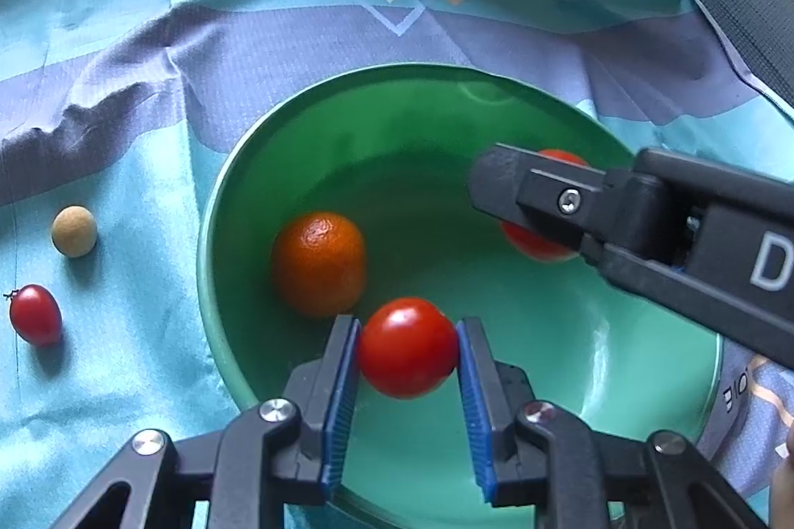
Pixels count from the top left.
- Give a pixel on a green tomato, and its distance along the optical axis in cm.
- not in the image
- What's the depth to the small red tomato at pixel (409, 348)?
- 10.6 centimeters
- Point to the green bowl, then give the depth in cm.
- (244, 213), 14.8 centimeters
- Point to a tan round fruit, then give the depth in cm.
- (75, 232), 16.4 centimeters
